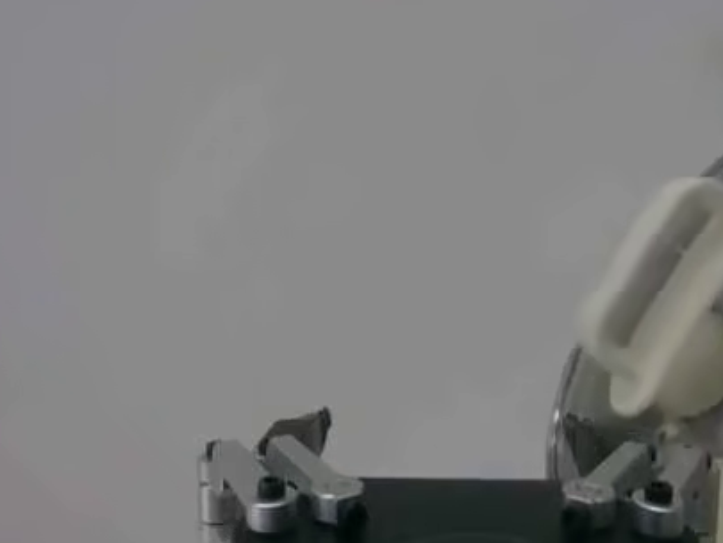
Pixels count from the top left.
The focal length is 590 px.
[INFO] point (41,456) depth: 64 centimetres
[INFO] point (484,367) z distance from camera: 64 centimetres
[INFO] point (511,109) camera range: 63 centimetres
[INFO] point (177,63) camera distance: 64 centimetres
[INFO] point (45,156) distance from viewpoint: 65 centimetres
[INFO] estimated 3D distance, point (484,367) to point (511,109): 28 centimetres
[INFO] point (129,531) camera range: 65 centimetres
